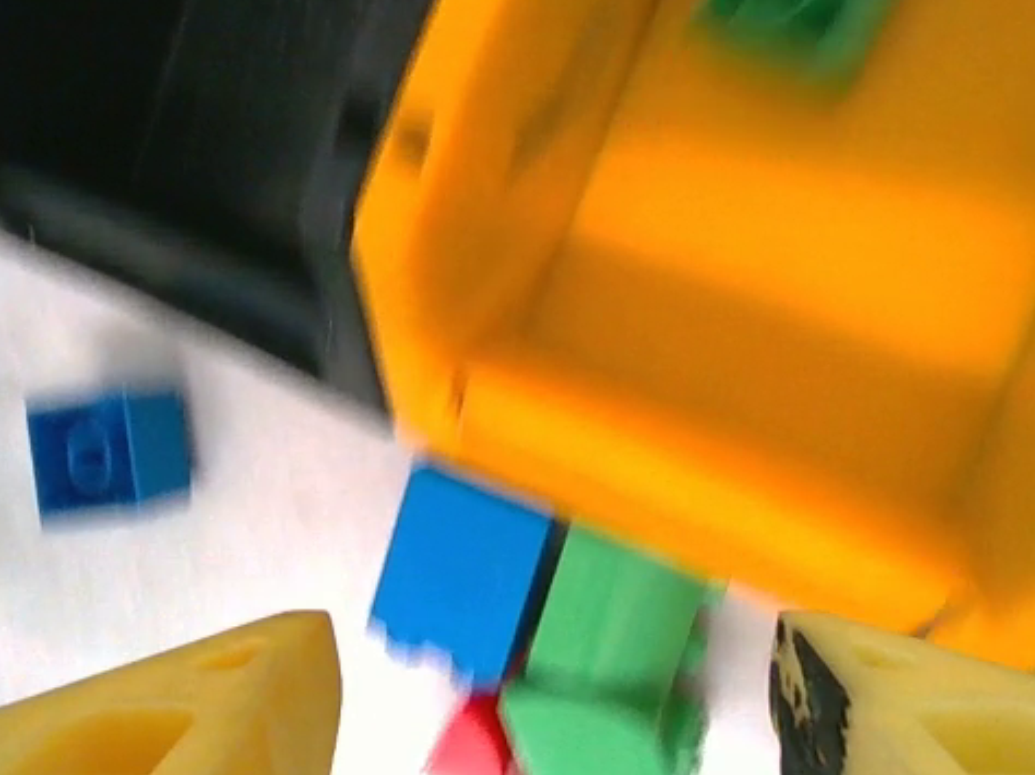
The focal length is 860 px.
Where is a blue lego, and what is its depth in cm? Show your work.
Location: (470, 559)
Endpoints: (431, 648), (495, 497)
Span in pixels = √((495 - 431)² + (648 - 497)²) = 164 px
Physical span ≈ 3.6 cm
Depth = focal length · physical span / span in pixels = 860 · 3.6 / 164 = 18.9 cm
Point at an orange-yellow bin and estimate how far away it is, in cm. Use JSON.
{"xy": [887, 352], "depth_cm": 18.1}
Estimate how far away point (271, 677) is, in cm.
7.4
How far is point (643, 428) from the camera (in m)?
0.161
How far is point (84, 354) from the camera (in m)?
0.241
